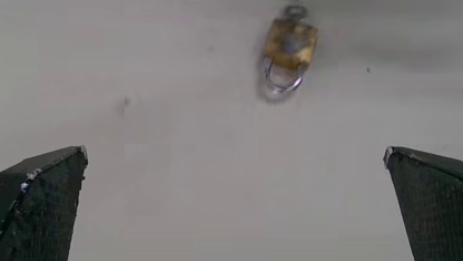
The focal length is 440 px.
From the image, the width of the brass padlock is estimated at 23 mm.
